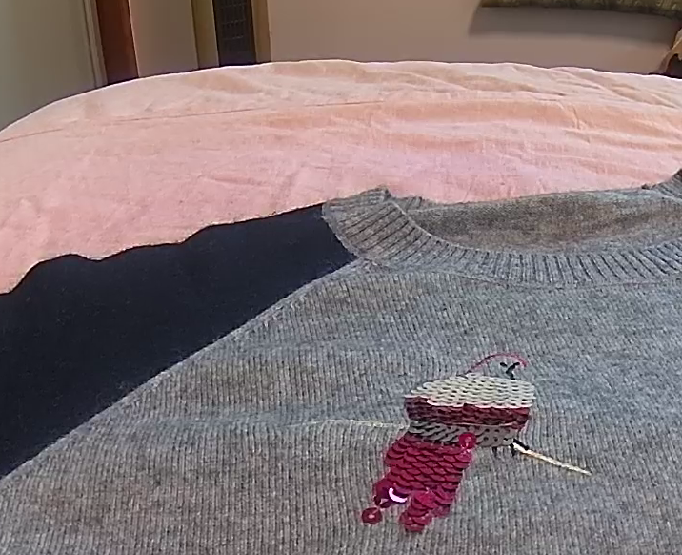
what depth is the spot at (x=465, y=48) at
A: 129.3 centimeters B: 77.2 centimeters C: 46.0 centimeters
A
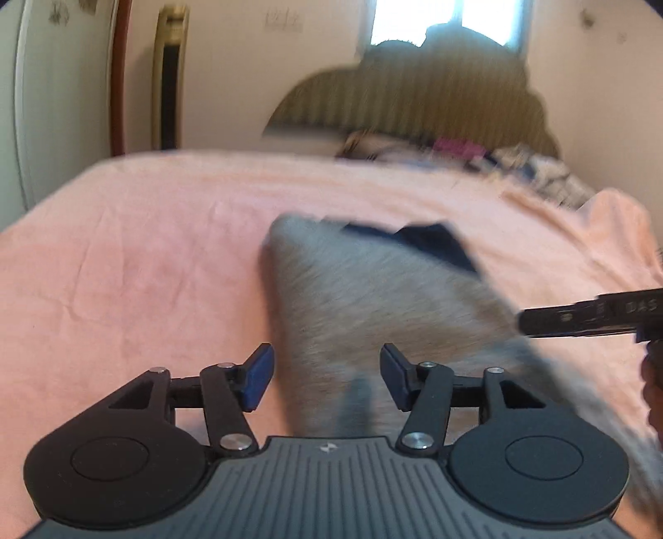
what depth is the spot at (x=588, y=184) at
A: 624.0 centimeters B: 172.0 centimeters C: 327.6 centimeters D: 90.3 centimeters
B
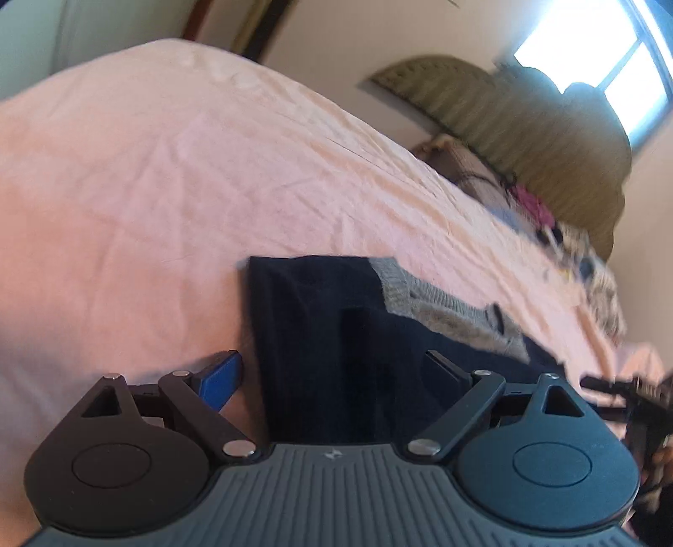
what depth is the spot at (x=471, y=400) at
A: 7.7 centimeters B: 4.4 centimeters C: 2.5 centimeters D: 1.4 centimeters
A
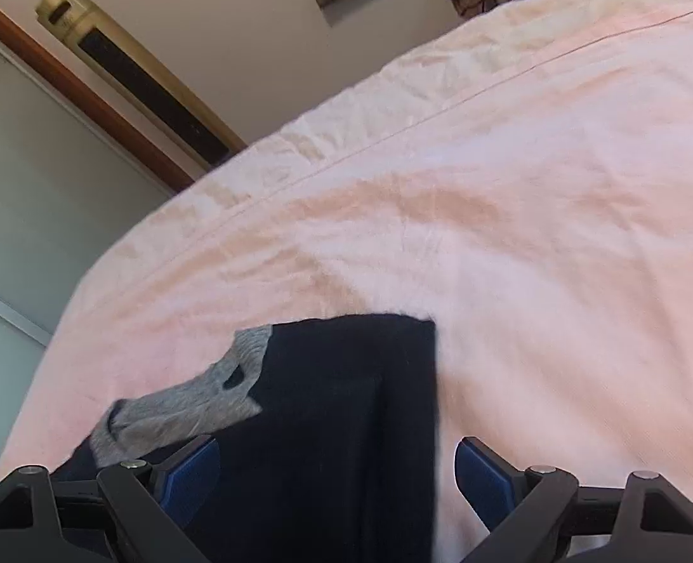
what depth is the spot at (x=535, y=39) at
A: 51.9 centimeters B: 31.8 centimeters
B
